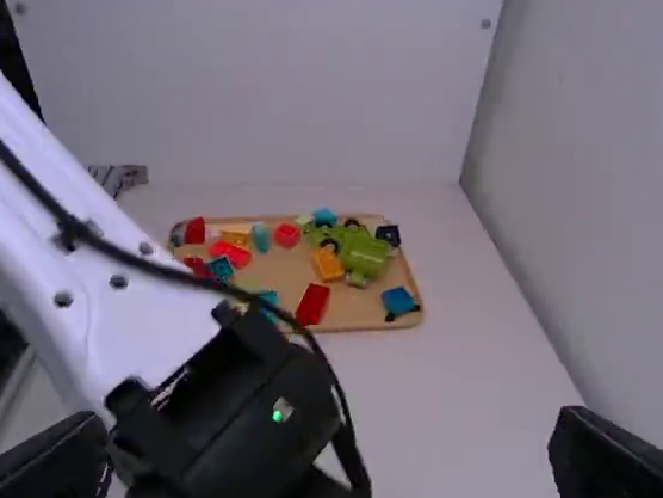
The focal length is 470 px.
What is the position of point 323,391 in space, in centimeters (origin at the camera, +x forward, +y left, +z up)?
(18.4, 0.3, -5.6)

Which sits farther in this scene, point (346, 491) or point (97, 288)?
point (346, 491)

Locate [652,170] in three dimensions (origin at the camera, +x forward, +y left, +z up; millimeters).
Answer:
(505, -347, 85)

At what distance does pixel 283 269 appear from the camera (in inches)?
28.57

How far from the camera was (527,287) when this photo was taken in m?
0.751

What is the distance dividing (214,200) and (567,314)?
620 millimetres

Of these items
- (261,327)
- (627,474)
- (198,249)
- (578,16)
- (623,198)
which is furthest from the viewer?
(198,249)

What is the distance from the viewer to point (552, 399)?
572mm

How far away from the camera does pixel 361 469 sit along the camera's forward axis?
208 millimetres

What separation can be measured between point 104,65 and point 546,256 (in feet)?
2.523

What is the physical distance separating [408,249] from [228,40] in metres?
0.454

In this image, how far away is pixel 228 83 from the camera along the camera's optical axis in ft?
2.663

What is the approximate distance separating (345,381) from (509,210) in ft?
1.441

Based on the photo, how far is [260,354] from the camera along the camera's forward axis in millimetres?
177

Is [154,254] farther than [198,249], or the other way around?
[198,249]

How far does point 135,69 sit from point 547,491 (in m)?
0.839

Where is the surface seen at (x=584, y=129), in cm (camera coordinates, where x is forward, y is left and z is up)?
(61.4, -33.1, 15.6)

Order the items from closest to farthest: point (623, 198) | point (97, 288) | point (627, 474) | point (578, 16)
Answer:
point (627, 474) < point (97, 288) < point (623, 198) < point (578, 16)

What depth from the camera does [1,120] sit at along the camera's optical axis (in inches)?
6.85

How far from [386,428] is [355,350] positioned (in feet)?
0.381

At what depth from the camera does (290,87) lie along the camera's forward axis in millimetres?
828

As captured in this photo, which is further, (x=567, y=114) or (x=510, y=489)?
(x=567, y=114)

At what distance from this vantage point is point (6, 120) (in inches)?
6.90
